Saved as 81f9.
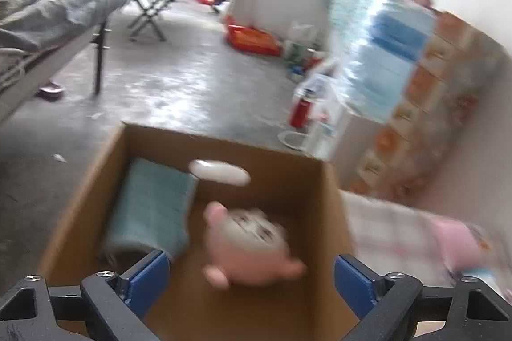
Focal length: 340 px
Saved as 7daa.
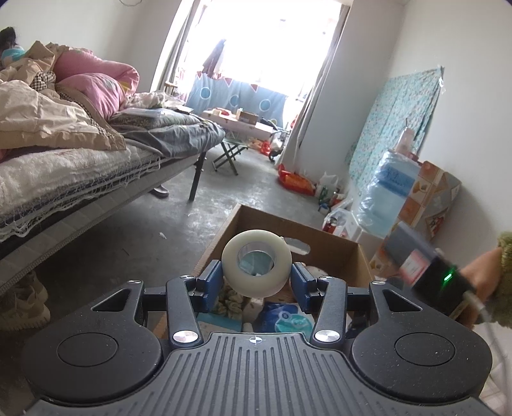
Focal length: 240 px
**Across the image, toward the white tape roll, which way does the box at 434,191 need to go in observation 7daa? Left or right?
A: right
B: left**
B

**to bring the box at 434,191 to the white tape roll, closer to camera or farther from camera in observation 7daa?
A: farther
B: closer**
B

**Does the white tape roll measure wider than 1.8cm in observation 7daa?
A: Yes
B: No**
A

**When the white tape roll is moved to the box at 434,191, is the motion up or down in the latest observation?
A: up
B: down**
A

